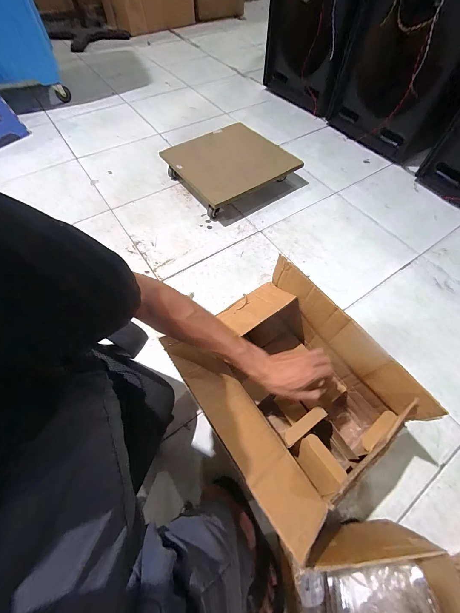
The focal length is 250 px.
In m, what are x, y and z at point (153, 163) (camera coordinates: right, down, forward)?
(-0.328, -0.617, 1.072)

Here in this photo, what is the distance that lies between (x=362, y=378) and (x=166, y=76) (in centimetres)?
189.2

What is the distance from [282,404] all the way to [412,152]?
4.164 ft

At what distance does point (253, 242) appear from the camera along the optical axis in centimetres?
87.2

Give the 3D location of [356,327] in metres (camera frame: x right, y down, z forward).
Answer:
(0.227, 0.037, 0.444)

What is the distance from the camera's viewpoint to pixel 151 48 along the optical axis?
61.45 inches

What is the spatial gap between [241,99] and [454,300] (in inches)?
55.71

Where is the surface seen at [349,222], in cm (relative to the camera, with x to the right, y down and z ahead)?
(44.3, -31.4, 91.5)

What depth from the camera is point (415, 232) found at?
88.7cm

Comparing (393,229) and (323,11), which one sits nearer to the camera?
(393,229)

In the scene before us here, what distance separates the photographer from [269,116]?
1.23 m

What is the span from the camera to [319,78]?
1.27 meters

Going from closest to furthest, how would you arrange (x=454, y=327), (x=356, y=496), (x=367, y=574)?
(x=367, y=574), (x=356, y=496), (x=454, y=327)

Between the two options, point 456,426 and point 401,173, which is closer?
point 456,426

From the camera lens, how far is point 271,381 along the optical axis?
1.429ft

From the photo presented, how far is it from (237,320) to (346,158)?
103.1 centimetres

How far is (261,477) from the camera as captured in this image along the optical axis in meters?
0.37

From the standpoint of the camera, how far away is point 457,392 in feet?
2.06

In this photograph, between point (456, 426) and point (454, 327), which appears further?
point (454, 327)

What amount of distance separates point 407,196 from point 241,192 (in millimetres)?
686

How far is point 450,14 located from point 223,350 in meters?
1.28

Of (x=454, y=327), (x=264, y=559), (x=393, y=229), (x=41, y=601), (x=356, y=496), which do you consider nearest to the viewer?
(x=41, y=601)

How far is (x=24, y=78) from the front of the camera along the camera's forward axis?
1187 millimetres
